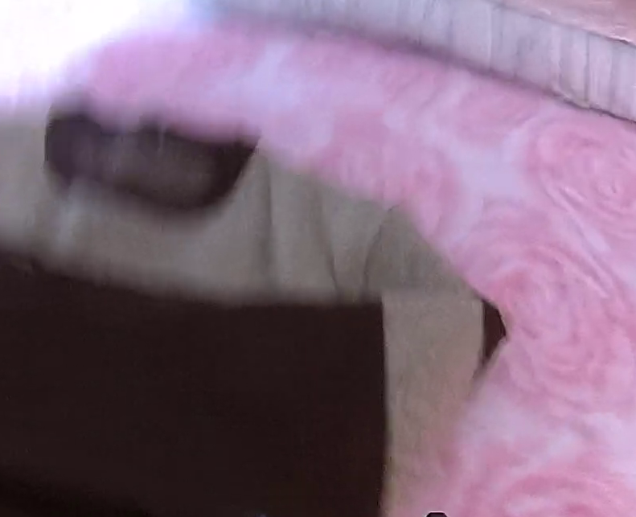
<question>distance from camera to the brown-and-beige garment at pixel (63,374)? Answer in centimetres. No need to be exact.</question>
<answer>Depth: 24 cm.</answer>
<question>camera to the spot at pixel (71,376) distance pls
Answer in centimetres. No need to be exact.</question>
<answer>The spot at pixel (71,376) sits about 24 cm away.</answer>
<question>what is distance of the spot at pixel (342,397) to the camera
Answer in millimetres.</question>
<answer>It's about 224 mm away.</answer>
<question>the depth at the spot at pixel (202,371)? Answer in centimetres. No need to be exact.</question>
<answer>Its depth is about 24 cm.</answer>
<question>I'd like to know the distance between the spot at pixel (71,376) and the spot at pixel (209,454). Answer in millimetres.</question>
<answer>~73 mm</answer>
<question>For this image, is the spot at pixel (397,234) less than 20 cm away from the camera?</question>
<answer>No</answer>
